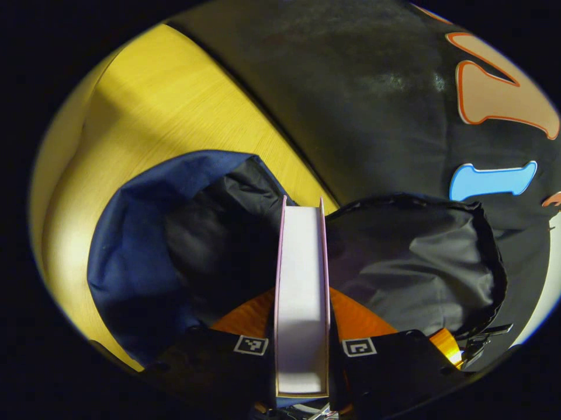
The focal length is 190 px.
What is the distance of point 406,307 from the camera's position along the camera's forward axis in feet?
0.396

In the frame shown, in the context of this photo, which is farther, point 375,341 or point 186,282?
point 186,282

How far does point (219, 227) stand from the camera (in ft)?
0.646

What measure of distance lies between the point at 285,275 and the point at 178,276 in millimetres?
116

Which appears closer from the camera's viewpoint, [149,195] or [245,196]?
[149,195]

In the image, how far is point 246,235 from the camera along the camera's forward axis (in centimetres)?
21.1

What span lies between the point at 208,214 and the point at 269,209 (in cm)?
7.1

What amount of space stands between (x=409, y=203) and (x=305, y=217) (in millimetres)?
112

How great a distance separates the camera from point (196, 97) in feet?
0.593

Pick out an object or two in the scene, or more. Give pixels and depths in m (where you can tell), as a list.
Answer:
- navy schoolbag [137,245]
- yellow wooden table [166,117]
- pink-covered book [301,280]: 0.111 m
- black cloth wall [377,105]

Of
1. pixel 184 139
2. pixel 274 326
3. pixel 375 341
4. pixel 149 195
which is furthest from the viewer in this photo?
pixel 184 139

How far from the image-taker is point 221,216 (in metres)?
0.199

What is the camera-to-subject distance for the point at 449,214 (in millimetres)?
130

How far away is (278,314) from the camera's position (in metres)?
0.097

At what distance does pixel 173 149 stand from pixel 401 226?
0.249m

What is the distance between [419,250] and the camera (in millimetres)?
132

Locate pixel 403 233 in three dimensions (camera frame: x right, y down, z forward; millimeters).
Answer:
(115, 25, 147)

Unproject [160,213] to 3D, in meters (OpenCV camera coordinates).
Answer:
(-0.111, 0.003, 0.146)
